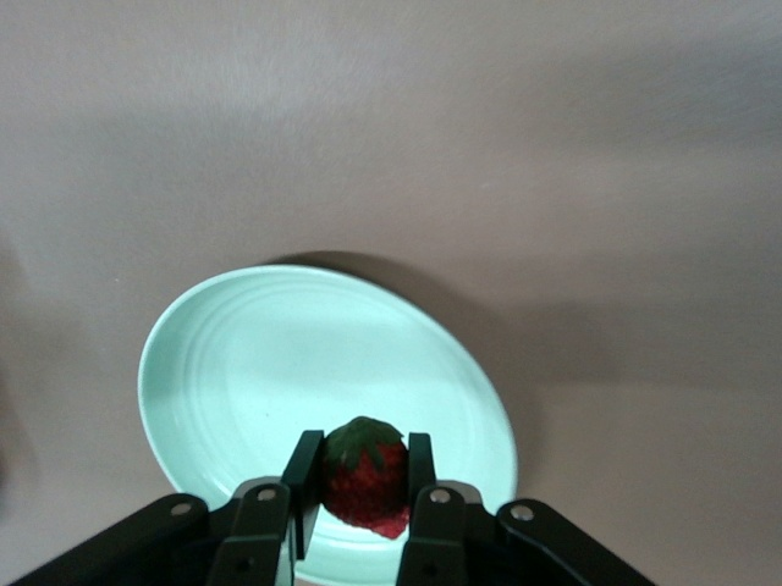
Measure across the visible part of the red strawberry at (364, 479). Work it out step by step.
Physical size ≈ 3.2 cm
Opposite edges: (364, 418), (364, 528)
Size in the image = 528 − 418 = 110 px
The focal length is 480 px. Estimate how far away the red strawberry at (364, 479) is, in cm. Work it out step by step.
Depth = focal length × physical size ÷ size in the image = 480 × 3.2 ÷ 110 = 14.0 cm
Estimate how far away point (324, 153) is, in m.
0.206
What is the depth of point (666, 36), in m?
0.163
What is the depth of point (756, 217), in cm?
17.8
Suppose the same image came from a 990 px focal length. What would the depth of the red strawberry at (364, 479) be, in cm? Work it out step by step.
Depth = focal length × physical size ÷ size in the image = 990 × 3.2 ÷ 110 = 28.8 cm
